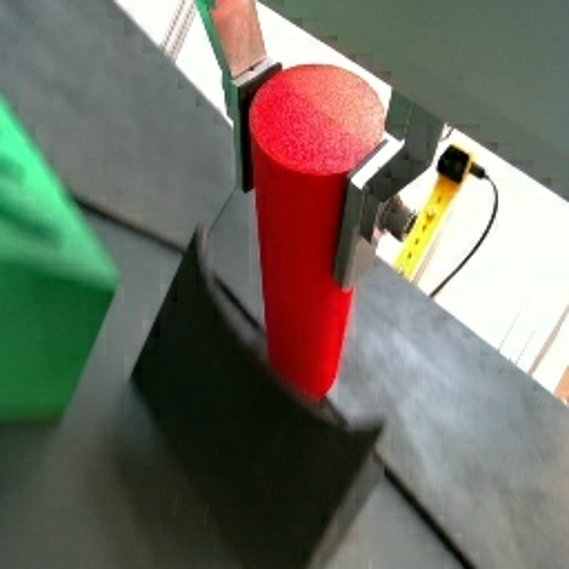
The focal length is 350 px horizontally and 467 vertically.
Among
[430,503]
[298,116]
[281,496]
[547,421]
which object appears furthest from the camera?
[547,421]

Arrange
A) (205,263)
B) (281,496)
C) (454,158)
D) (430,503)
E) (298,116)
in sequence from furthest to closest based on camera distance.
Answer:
(454,158), (430,503), (205,263), (281,496), (298,116)

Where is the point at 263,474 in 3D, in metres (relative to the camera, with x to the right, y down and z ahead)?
(-0.006, 0.060, 0.148)

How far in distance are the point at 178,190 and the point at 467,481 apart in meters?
0.416

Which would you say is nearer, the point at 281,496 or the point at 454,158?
the point at 281,496

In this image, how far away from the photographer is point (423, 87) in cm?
6.9

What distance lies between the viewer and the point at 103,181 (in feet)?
1.205

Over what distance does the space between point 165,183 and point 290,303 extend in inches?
13.76

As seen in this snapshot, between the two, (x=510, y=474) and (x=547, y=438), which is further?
(x=547, y=438)

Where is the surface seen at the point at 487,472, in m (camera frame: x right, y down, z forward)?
(0.203, 0.135, 0.333)

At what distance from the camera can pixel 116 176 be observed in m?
0.383

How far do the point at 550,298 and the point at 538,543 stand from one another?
10.05 inches

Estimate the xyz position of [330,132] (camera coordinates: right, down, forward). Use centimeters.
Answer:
(1.8, -3.9, 11.8)

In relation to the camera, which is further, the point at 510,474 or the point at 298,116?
the point at 510,474

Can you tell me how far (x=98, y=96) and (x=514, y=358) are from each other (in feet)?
1.844

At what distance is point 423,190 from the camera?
58.1 cm

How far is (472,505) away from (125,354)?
12.37 inches

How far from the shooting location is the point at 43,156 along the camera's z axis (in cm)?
31.6

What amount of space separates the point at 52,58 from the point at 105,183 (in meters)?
0.096

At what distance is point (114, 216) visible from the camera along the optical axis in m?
0.378

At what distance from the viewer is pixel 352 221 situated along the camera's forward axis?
0.110 metres

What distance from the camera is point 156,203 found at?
0.430 metres

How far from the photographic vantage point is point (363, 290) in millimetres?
463
